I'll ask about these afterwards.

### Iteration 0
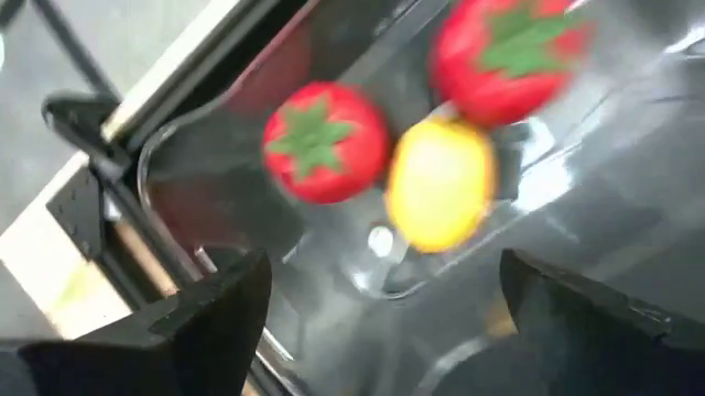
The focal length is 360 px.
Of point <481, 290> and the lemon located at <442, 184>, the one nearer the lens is the lemon located at <442, 184>.

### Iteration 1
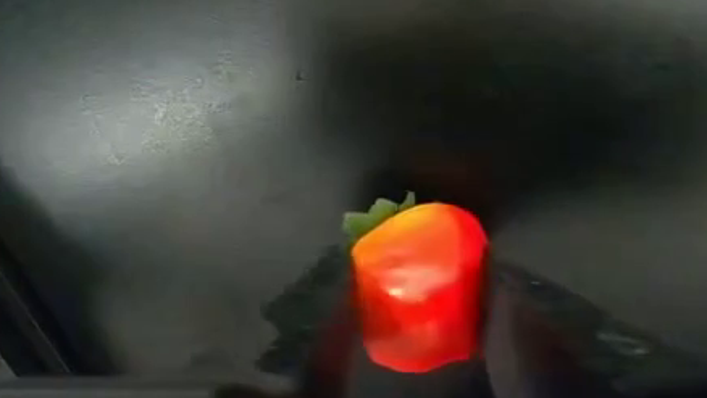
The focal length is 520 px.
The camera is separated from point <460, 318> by 9.6 cm.
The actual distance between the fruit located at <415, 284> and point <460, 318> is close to 1.1 cm.

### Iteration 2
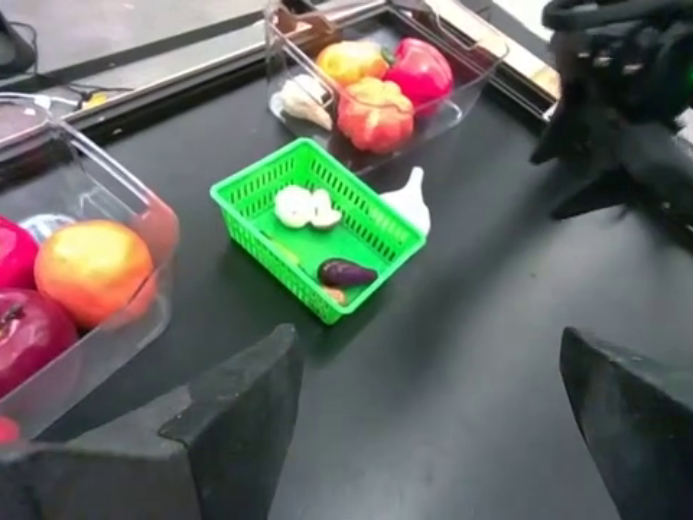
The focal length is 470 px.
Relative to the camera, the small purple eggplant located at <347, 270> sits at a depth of 40.9 cm.
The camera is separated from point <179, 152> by 47.8 cm.
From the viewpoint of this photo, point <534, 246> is 51.1 cm away.
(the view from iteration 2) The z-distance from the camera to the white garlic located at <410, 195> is 45.4 cm.
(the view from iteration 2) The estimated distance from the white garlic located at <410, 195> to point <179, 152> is 23.1 cm.
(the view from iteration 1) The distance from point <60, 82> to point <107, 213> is 3.6 cm.
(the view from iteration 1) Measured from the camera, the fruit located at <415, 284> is 9.3 cm away.
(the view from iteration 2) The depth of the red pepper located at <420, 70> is 53.0 cm.
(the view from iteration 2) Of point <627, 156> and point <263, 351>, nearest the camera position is point <263, 351>.
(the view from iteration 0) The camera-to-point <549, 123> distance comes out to 21.7 cm.
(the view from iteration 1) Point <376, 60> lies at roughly 10.8 cm from the camera.
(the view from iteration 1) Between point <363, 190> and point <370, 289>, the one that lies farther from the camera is point <363, 190>.
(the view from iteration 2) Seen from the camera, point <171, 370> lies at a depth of 36.0 cm.
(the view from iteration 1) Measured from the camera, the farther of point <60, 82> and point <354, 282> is point <60, 82>.
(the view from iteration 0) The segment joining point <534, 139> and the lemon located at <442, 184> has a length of 8.2 cm.
